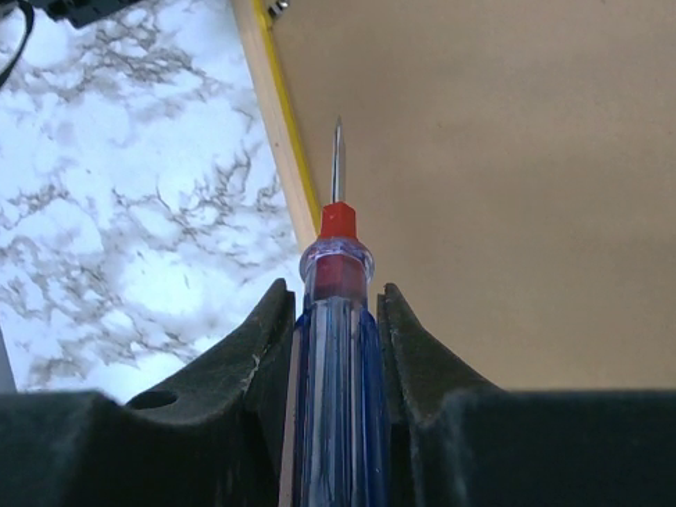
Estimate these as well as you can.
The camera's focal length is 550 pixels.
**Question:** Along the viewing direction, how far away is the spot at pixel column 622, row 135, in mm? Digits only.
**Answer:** 226

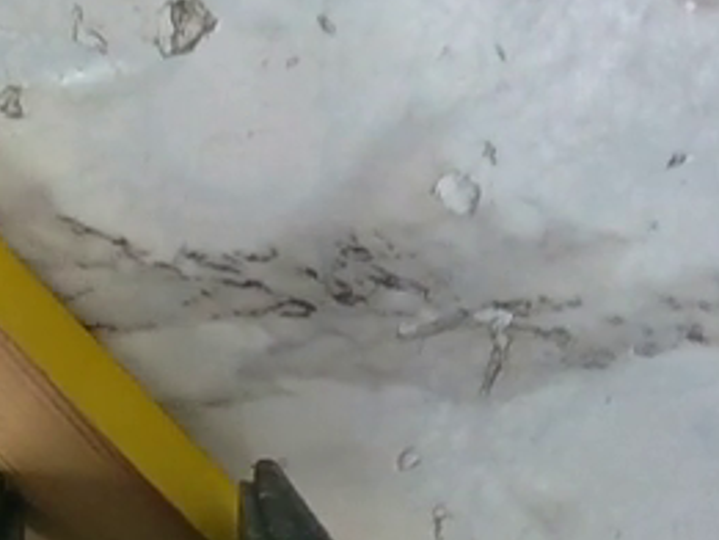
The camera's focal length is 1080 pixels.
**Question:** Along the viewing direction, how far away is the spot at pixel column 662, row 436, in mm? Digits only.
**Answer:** 159

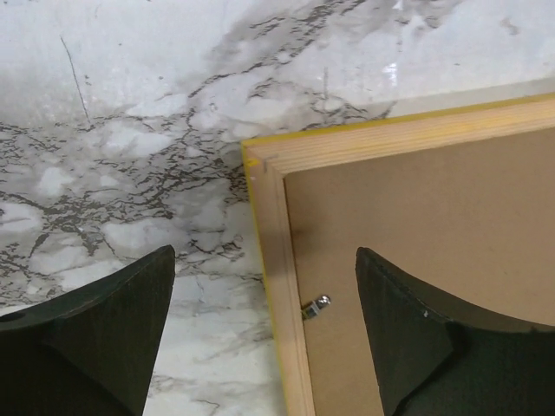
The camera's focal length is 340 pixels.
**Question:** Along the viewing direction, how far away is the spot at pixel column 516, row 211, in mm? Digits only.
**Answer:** 194

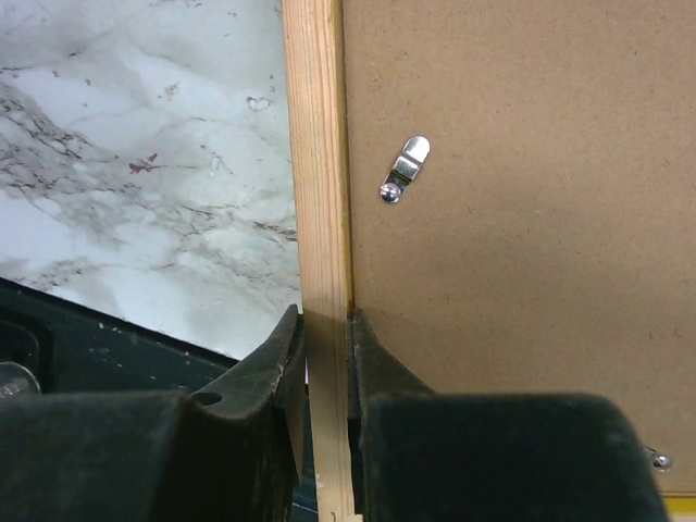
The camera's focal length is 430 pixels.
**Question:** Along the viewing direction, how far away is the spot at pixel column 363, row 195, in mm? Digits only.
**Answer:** 140

